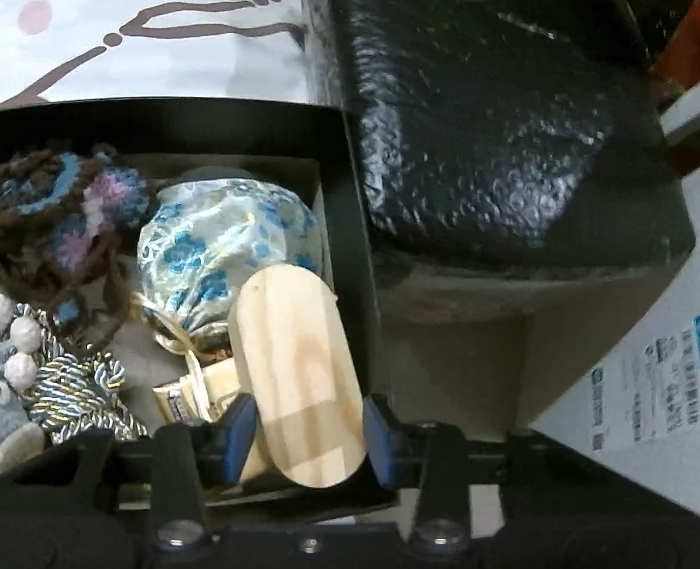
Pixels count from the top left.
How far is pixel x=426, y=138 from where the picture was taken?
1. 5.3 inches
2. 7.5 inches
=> 2
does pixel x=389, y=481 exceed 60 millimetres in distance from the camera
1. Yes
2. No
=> 1
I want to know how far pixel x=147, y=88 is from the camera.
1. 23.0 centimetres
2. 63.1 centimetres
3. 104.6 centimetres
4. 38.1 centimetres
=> 1
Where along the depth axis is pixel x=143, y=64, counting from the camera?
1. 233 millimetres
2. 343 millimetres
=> 1
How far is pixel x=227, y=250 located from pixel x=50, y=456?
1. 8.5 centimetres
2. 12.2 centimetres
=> 2
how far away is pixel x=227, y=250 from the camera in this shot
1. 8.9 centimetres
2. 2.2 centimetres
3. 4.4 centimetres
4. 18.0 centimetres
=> 4
